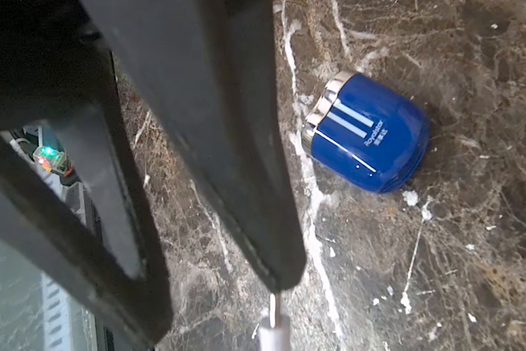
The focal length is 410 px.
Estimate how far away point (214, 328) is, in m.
0.292
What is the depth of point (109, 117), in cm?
11.7
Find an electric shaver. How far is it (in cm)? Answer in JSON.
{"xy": [370, 134], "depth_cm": 23.0}
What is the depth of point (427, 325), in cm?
22.2
